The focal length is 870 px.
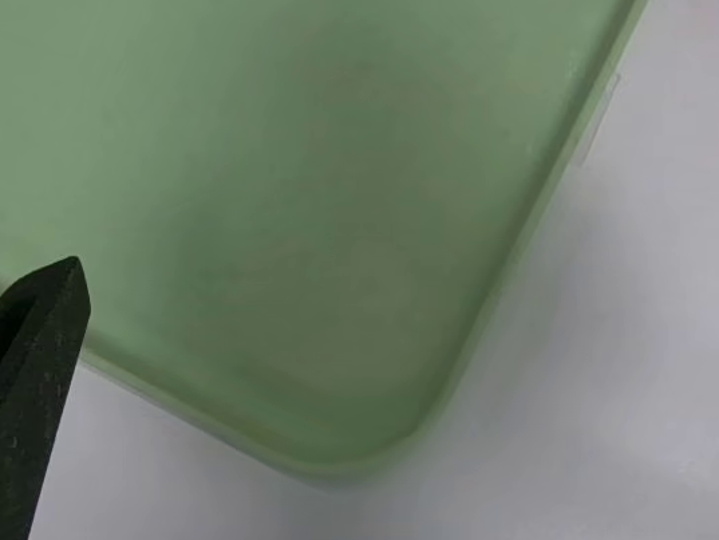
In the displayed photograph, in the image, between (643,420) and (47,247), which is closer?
(643,420)

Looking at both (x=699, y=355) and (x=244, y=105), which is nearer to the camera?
(x=699, y=355)

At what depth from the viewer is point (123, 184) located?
0.25m

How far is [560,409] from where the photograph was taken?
0.766 feet

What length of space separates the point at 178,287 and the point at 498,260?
0.09 meters

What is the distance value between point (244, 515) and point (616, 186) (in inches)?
5.40

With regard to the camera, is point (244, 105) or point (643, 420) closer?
point (643, 420)

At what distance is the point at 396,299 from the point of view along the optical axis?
9.52 inches

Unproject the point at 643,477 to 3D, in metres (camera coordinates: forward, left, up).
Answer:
(0.228, -0.075, -0.055)

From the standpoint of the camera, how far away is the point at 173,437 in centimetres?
23.9

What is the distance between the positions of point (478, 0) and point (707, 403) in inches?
5.12

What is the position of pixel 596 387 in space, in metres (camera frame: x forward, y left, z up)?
(0.234, -0.064, -0.032)

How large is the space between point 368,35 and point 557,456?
0.13m

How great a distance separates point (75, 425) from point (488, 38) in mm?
162

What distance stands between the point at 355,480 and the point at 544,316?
6.8 centimetres

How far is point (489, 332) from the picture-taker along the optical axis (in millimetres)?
239

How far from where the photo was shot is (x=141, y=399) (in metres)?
0.24

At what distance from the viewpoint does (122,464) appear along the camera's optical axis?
0.24 m

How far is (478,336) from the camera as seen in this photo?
23.8cm

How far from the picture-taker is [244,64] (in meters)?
0.26

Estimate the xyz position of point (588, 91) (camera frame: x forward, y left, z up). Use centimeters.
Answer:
(25.0, -6.4, 5.0)
